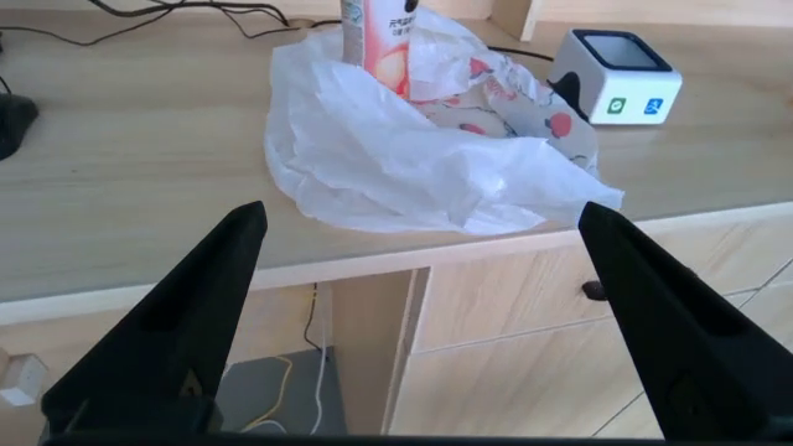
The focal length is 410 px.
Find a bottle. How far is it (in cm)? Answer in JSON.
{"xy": [378, 20], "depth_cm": 31.4}
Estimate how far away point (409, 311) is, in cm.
37.2
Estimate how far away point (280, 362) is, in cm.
117.5
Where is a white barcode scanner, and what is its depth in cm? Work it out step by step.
Position in the image: (612, 78)
Edge pixels: (557, 53), (671, 105)
Span in the image = sqrt((671 - 557)^2 + (105 - 53)^2) = 125 px
Physical span: about 14.0 cm
Distance = focal length * physical span / span in the image = 410 * 14.0 / 125 = 45.9 cm
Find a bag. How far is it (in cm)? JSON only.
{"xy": [468, 160], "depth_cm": 21.7}
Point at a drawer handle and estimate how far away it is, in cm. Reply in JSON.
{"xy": [592, 292], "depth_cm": 39.6}
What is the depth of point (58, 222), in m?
0.278
